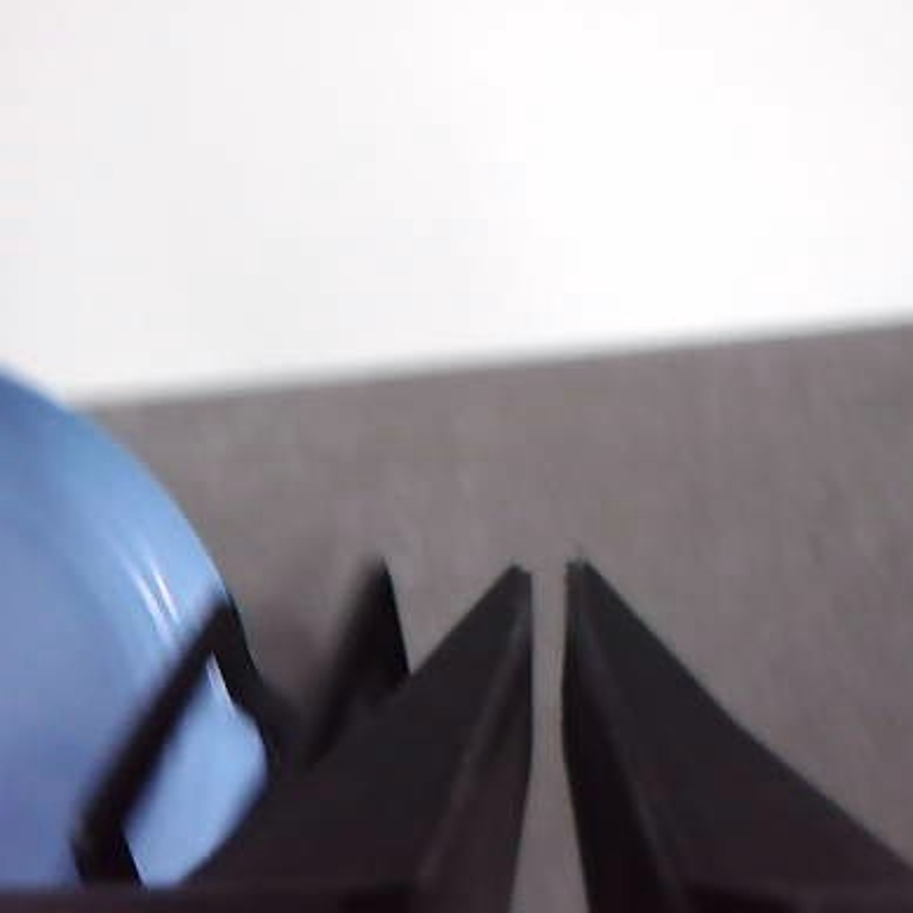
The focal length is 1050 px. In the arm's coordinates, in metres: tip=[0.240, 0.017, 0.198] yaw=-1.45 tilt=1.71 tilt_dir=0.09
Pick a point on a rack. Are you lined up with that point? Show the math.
Rack: at (160, 726)
Where the gripper would land if lowered straight down: below the image
Error right in the image ≈ -0.123 m
Error up in the image ≈ 0.148 m
Image right, in the arm's axes = (cos(yaw), sin(yaw)) = (cos(-1.45), sin(-1.45)) = (0.121, -0.993)
Image up, in the arm's axes = (-sin(yaw), cos(yaw)) = (0.993, 0.121)
Move = error right * image right + error up * image up = -0.123 * (0.121, -0.993) + 0.148 * (0.993, 0.121) = (0.132, 0.140) m
New position = tip + move = (0.240, 0.017) + (0.132, 0.140) = (0.372, 0.157) m
Distance to move = sqrt(0.132^2 + 0.140^2) = 0.192 m
Lined up (within 0.02 m)? 0.192 >= 0.02, so no
